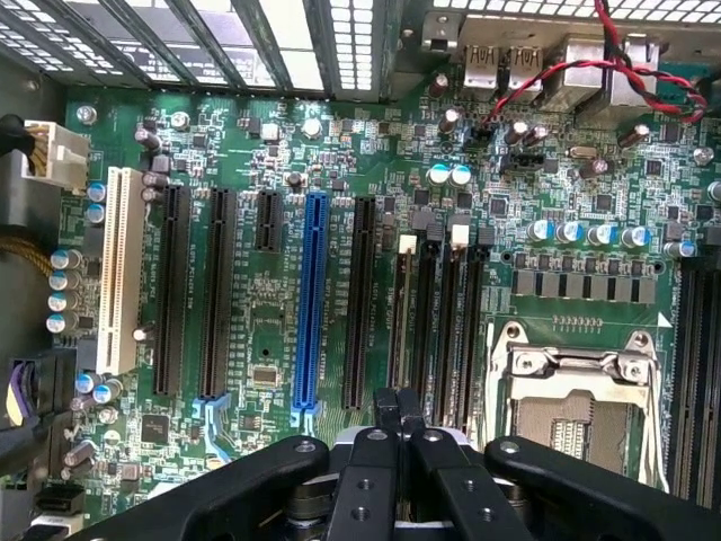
Query: Depth reading at the motherboard at (283, 293) (mm)? No need to be exact. Number only.
Result: 194
Query: Camera-to-point at (197, 309) range (mm)? No need to be exact. Number only.
Result: 194
Query: Judging from the image, how far is the point at (51, 278) from the motherboard at (283, 293) (mm)? No need to be exact. Number only.
Result: 98
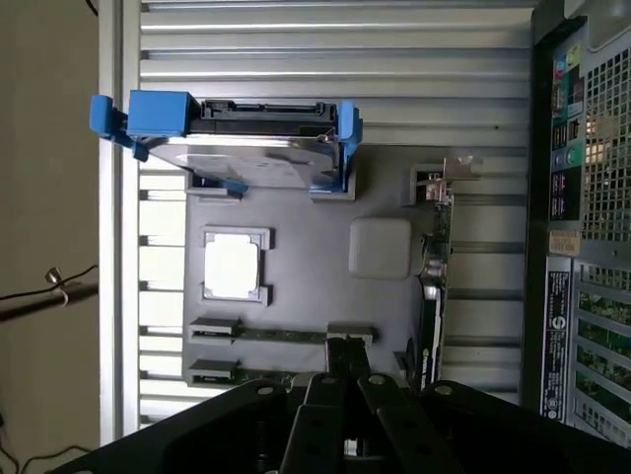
Query: Depth reading at the blue caddy at (245, 148) (mm)? No need to be exact. Number only.
Result: 181
Query: Camera-to-processor at (235, 264) range (mm)? No need to be exact. Number only.
Result: 311
Query: Judging from the image, how far is the point at (263, 288) from the ram at (281, 336) (mm)? No need to be exact. Number only.
Result: 41
